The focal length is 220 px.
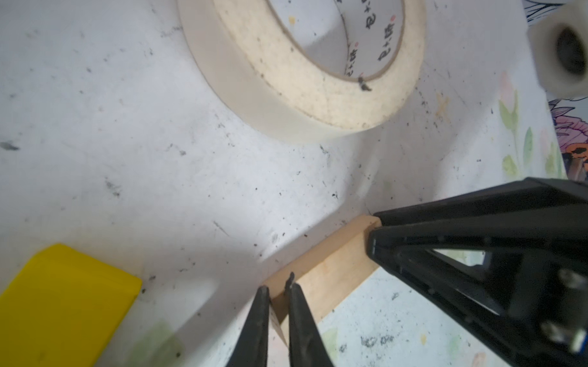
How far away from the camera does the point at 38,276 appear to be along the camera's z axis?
0.058m

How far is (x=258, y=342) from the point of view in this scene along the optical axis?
0.216ft

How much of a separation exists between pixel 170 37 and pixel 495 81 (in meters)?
0.319

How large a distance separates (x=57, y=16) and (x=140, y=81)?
0.030 meters

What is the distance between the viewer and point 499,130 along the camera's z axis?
0.823 feet

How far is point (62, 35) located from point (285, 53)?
0.255 ft

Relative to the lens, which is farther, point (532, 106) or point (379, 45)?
point (532, 106)

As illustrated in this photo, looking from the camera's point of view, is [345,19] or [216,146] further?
[345,19]

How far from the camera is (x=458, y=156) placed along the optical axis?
0.205 m

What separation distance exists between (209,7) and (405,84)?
0.090 meters

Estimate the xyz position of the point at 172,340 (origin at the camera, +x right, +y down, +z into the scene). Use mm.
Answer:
(-50, 60, 88)

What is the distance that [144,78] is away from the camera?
0.267 feet

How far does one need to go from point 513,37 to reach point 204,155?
0.386m

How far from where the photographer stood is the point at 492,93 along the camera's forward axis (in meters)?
0.243

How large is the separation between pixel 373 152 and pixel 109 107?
5.55 inches

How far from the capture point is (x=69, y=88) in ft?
0.229

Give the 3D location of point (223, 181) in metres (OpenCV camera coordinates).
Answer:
(-0.032, -0.001, 0.097)

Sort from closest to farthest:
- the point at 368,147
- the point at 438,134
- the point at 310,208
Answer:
the point at 310,208 < the point at 368,147 < the point at 438,134

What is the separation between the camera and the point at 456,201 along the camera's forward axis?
12.1 cm

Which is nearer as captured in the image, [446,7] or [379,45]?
[379,45]

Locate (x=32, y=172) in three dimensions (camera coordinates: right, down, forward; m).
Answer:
(-0.086, -0.003, 0.066)

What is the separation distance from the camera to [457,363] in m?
0.201

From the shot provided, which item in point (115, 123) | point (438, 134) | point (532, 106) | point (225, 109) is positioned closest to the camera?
point (115, 123)
